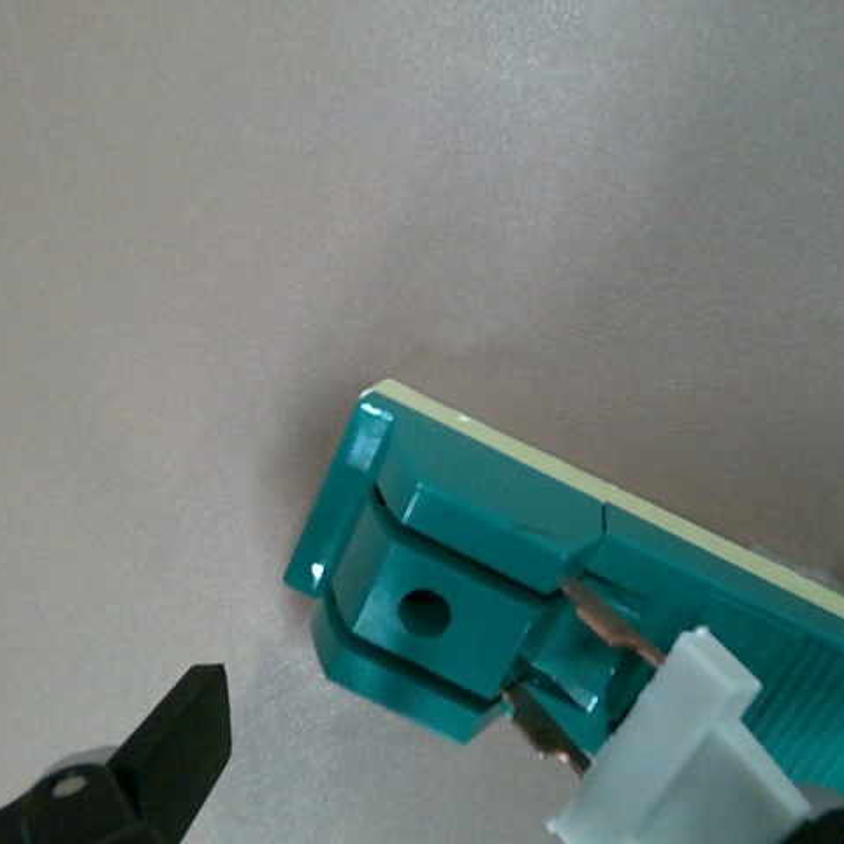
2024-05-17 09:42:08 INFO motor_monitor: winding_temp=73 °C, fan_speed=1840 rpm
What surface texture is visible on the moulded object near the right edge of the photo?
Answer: Parallel raised ridges
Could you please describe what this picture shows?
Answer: The picture shows a teal green device resembling a knife switch, with copper-coloured metal strips and a white plastic piece, lying on a plain greyish-beige surface with black gripper parts at the lower edge.
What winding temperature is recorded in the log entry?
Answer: The recorded winding temperature is 73 °C.
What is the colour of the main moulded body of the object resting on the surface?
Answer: Teal green
Compute the x-y correction (end-effector frame, no approach) needed to point the gripper at the switch located at (491, 596). Measure in cm. Reply in plain English.
Answer: To face the switch located at (491, 596) head-on, the hand should translate 1.3 cm right and 3.8 cm up.
